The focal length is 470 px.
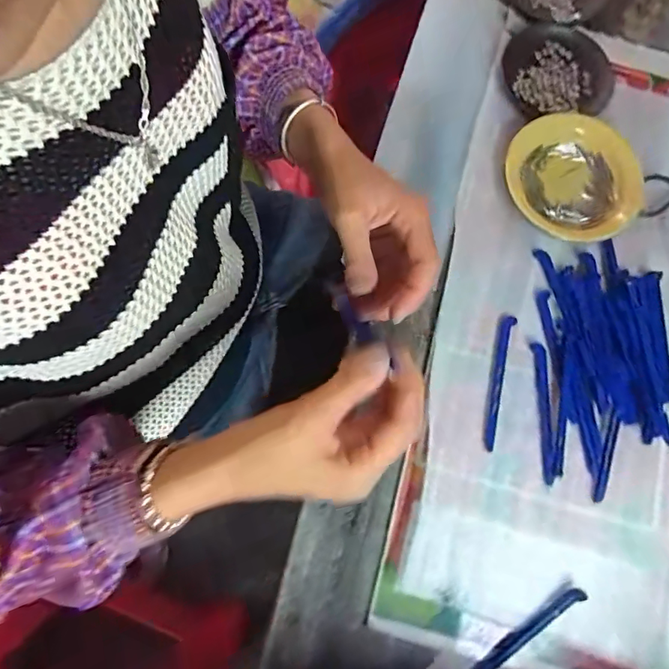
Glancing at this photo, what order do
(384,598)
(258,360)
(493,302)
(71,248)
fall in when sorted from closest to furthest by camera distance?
(71,248), (384,598), (493,302), (258,360)

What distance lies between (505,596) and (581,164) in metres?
0.409

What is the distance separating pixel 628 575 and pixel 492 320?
0.237m

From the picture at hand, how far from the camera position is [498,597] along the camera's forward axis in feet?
1.250

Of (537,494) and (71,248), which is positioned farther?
(537,494)

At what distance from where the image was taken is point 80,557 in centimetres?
23.9

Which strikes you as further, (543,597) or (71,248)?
(543,597)

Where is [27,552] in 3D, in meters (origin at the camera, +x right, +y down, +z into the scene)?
(-0.154, 0.109, 0.241)

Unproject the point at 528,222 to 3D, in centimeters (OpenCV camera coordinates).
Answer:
(18.7, -10.8, 45.0)

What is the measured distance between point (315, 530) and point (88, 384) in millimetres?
206

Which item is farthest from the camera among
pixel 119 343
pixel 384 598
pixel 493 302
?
pixel 493 302

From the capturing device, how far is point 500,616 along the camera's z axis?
1.238 feet

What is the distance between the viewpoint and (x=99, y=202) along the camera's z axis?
233 millimetres

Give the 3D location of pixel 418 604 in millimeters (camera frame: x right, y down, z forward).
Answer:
(67, 215, 377)

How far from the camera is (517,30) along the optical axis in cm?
49.4

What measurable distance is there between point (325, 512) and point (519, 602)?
0.565ft

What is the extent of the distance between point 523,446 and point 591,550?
0.098 metres

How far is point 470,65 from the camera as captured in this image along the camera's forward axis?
485 mm

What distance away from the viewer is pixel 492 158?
1.505ft

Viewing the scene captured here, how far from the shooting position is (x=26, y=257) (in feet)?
0.663

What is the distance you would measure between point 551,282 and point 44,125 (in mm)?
409

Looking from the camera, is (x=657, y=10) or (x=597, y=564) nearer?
(x=597, y=564)

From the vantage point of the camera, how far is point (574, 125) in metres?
0.450
